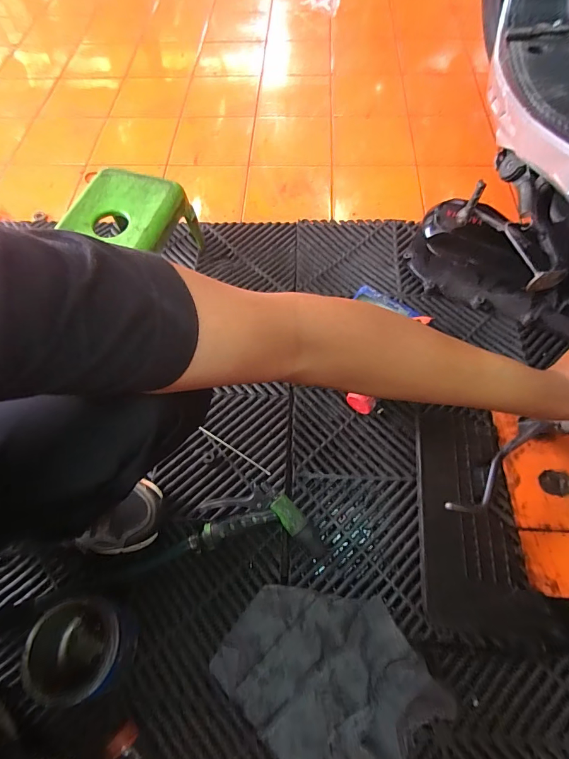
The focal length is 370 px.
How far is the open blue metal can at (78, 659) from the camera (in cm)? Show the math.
Edge pixels: (22, 653), (134, 653)
True size ≈ 13.3 cm
Apparent size = 134 − 22 = 112 px
Depth = focal length × true size / apparent size = 370 × 13.3 / 112 = 43.9 cm
